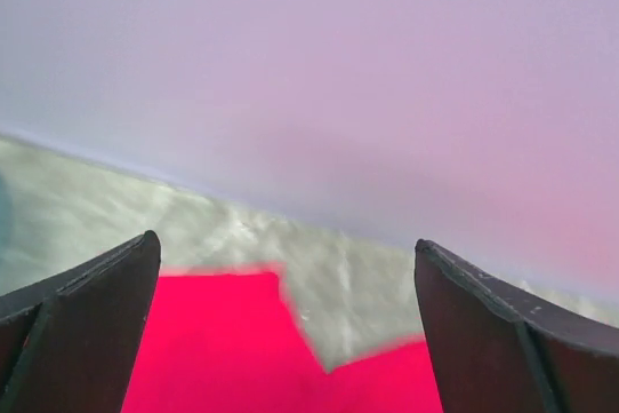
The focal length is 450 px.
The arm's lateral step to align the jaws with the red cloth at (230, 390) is 6 centimeters to the left.
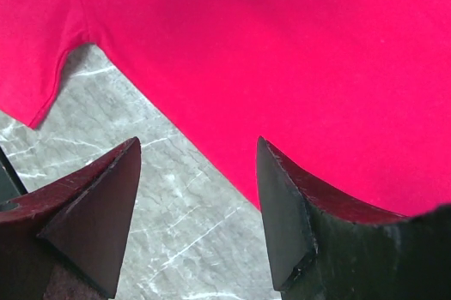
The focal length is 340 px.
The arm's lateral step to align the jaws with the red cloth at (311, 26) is 9 centimeters to the right.
